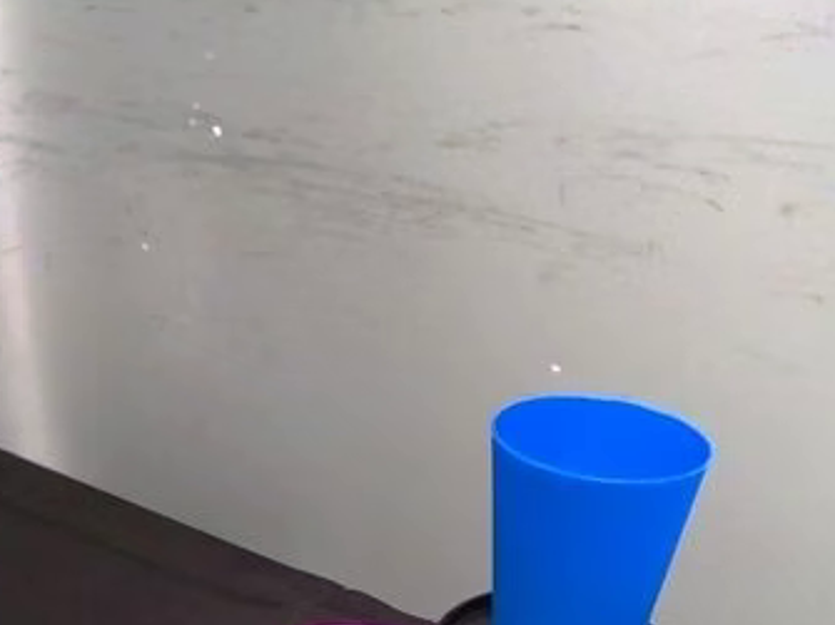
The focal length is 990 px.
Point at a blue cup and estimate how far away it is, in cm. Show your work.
Position in the image: (606, 499)
Edge pixels: (494, 515), (663, 576)
Size in the image = √((663 − 494)² + (576 − 515)²) = 180 px
Physical size ≈ 5.1 cm
Depth = focal length × physical size ÷ size in the image = 990 × 5.1 ÷ 180 = 28.1 cm
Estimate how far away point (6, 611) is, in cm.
50.3
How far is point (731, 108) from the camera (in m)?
0.610
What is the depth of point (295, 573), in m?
0.537
